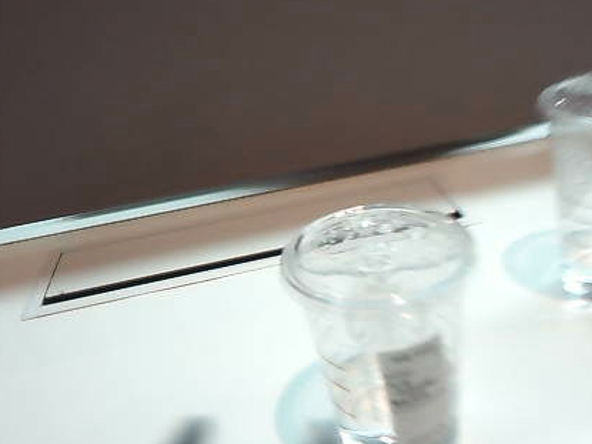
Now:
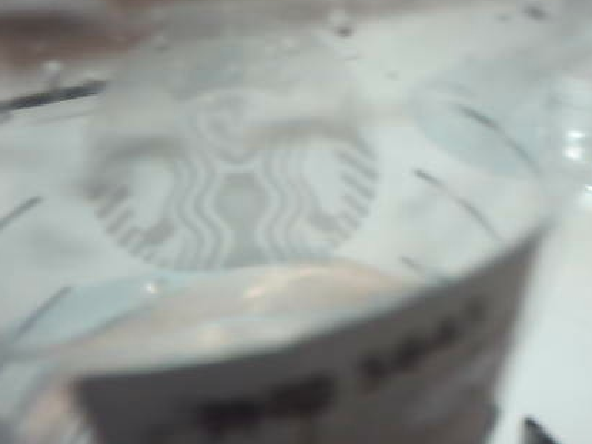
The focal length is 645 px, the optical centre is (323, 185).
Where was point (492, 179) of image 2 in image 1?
[533, 295]
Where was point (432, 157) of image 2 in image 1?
[507, 282]
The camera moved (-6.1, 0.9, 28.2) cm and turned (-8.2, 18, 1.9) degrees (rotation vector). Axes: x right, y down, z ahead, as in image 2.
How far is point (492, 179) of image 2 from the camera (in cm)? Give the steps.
Same point in image 1: (533, 295)
Lens distortion: small
Corrected for the turn = (533, 295) rotated by (8.2, -18, -1.9) degrees = (324, 195)
Shift in x = 324 - 492 = -168 px
Pixels from centre = 324 - 323 = 1 px
Depth = (focal length * move right - pixels from centre * move ahead) / shift = (645 * (-6.1) - 1 * 28.2) / (-168) = (-3934.5 - 28.2) / (-168) = -3962.7 / (-168) = 23.6 cm
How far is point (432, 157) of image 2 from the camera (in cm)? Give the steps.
Same point in image 1: (507, 282)
Lens distortion: small
Corrected for the turn = (507, 282) rotated by (8.2, -18, -1.9) degrees = (300, 184)
Shift in x = 300 - 432 = -132 px
Pixels from centre = 300 - 323 = -23 px
Depth = (focal length * move right - pixels from centre * move ahead) / shift = (645 * (-6.1) - (-23) * 28.2) / (-132) = (-3934.5 - (-648.6)) / (-132) = -3285.9 / (-132) = 24.9 cm
